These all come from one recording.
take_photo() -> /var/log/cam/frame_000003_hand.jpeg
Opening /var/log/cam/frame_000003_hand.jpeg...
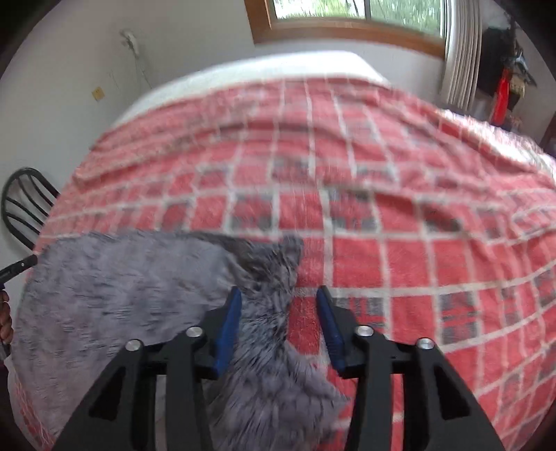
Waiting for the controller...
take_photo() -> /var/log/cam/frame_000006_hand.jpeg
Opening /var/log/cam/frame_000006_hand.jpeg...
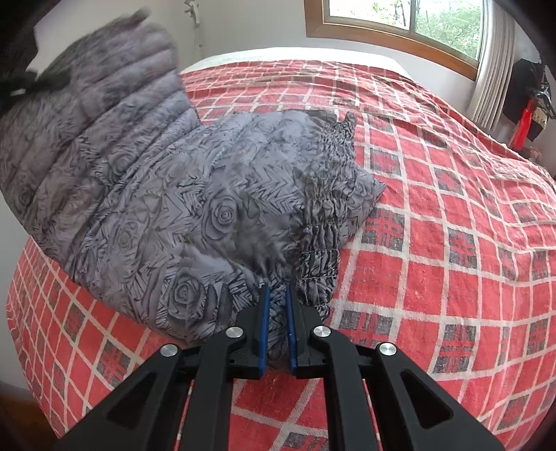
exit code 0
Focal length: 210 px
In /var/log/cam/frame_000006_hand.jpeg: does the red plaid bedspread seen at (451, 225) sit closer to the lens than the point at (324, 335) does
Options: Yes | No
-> No
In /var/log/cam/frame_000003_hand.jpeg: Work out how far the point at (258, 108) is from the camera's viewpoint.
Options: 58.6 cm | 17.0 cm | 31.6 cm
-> 31.6 cm
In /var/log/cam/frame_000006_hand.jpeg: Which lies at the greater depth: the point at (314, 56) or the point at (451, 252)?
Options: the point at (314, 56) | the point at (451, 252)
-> the point at (314, 56)
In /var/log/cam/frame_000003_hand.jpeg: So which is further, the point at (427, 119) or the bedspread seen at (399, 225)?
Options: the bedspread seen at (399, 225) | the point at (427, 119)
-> the point at (427, 119)
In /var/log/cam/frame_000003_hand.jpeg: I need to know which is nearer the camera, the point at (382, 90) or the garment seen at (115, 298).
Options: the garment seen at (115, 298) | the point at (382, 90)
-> the garment seen at (115, 298)
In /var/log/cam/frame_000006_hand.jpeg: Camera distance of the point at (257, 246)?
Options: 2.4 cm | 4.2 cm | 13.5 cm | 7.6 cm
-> 13.5 cm
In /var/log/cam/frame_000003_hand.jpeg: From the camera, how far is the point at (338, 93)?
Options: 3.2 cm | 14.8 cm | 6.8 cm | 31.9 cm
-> 31.9 cm
